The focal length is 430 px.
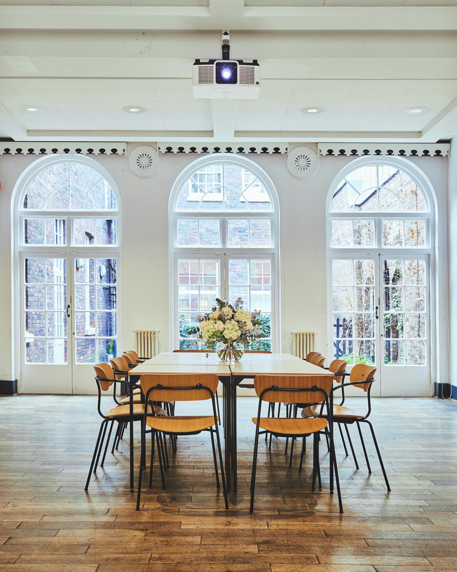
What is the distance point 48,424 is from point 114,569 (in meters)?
3.27

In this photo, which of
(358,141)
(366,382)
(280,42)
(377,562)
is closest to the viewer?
(377,562)

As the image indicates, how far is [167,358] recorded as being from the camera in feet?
14.9

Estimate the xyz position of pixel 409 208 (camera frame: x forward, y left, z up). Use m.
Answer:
(7.23, -3.02, 1.29)

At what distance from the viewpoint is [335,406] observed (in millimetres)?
3914

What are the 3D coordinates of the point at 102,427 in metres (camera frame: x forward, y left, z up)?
(4.04, 1.17, -1.31)

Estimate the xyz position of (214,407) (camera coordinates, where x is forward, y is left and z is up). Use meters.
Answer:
(2.96, 0.09, -0.83)

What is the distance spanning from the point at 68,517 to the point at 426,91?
18.8ft

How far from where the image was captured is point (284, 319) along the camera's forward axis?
6.93 meters

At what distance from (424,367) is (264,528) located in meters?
5.22

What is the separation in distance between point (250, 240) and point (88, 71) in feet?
11.4

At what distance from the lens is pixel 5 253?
702cm

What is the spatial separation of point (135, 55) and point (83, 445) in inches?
158

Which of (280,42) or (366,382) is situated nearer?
(366,382)

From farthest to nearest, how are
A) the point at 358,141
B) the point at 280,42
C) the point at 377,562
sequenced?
1. the point at 358,141
2. the point at 280,42
3. the point at 377,562

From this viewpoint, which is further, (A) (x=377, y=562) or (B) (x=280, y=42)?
(B) (x=280, y=42)

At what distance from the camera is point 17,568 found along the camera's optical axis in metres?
2.39

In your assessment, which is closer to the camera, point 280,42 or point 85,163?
point 280,42

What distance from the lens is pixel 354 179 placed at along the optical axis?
7.23m

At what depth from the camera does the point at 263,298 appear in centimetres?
711

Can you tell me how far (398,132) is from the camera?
6645 mm

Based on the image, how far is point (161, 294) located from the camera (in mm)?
6938

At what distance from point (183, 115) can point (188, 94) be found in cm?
69
